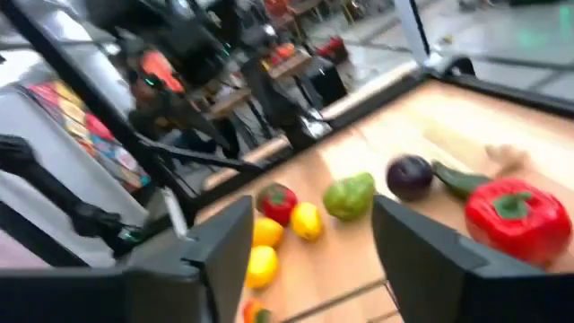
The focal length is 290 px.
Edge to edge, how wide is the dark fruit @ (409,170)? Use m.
Looks like 0.063 meters.

